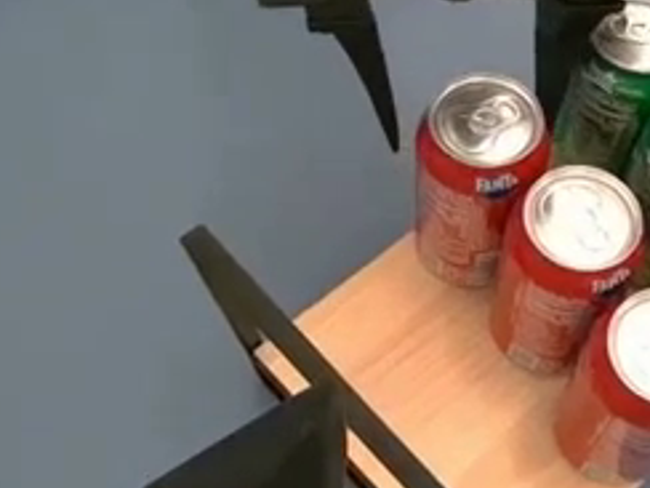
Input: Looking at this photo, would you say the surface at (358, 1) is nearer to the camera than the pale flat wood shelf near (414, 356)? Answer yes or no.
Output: yes
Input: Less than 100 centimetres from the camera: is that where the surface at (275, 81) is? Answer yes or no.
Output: yes
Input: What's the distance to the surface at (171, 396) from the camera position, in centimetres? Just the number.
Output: 52.7
